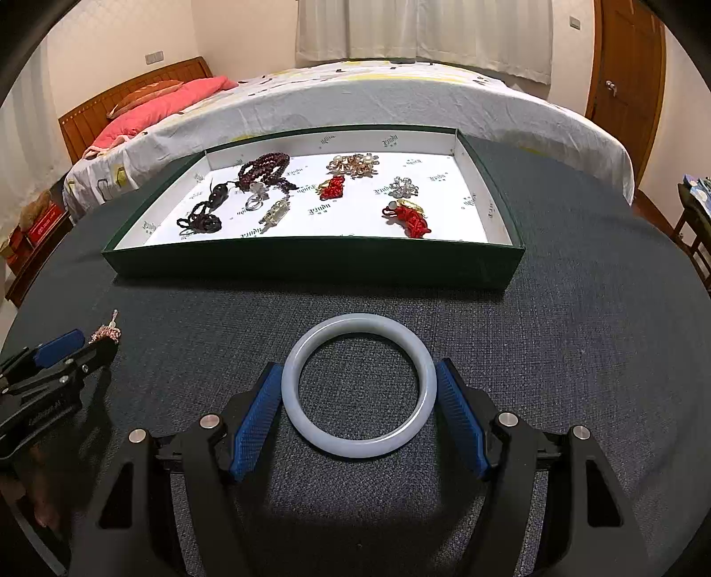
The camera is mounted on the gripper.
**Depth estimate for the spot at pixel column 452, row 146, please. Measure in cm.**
Somewhere near 25.9 centimetres.

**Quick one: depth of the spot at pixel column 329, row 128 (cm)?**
26.4 centimetres or so.

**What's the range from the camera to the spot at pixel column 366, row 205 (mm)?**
Roughly 207 millimetres.

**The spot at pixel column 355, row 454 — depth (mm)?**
Approximately 96 millimetres.

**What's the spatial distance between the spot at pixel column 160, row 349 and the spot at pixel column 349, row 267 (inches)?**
~5.1 inches

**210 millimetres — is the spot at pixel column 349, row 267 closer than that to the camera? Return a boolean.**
true

